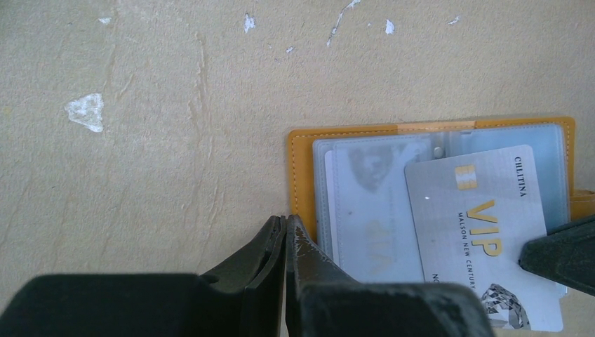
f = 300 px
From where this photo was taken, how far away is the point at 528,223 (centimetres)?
13.2
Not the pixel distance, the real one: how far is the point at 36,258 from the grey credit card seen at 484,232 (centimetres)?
20.7
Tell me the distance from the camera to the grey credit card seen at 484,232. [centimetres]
13.9
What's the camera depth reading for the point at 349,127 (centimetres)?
15.4
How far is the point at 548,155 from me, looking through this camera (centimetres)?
15.5
